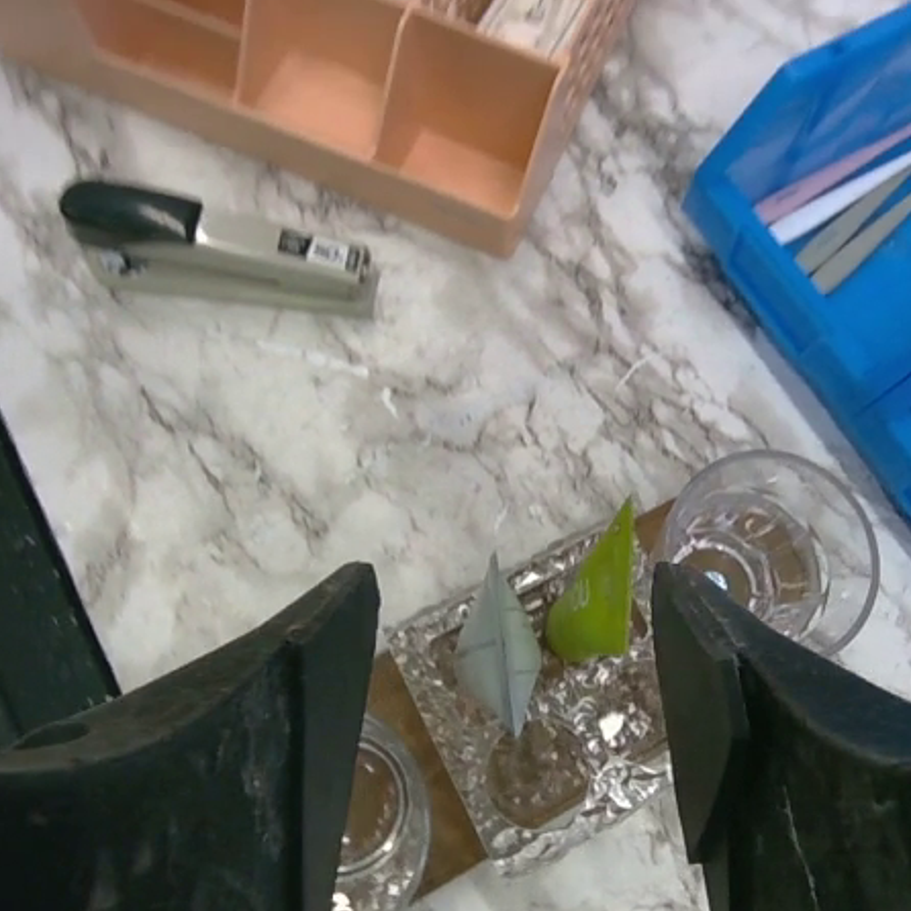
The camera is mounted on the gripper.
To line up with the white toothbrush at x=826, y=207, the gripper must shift right.
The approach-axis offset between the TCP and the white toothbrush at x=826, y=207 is 342 mm.
